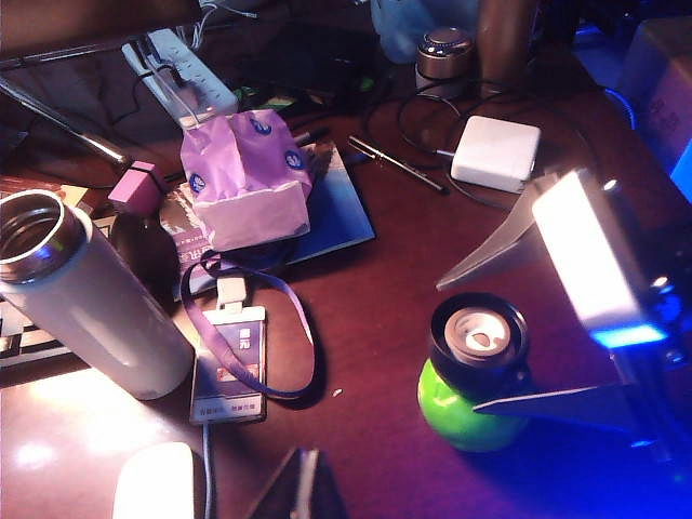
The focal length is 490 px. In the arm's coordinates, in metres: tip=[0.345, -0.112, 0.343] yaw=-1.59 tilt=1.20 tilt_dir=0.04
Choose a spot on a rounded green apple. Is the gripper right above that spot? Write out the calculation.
Rounded green apple: at (460, 409)
Spot straight below the gripper: below the picture
Gap right in the picture ~ 0.045 m
Gap up in the picture ~ 0.102 m
Picture right, in the arm's axes = (cos(yaw), sin(yaw)) = (cos(-1.59), sin(-1.59)) = (-0.019, -1.000)
Picture up, in the arm's axes = (-sin(yaw), cos(yaw)) = (1.000, -0.019)
Move = gap right * picture right + gap up * picture up = 0.045 * (-0.019, -1.000) + 0.102 * (1.000, -0.019) = (0.101, -0.047) m
New position = tip + move = (0.345, -0.112) + (0.101, -0.047) = (0.446, -0.159) m
Distance to move = sqrt(0.101**2 + (-0.047)**2) = 0.111 m
Lined up (within 0.02 m)? 0.111 >= 0.02, so no
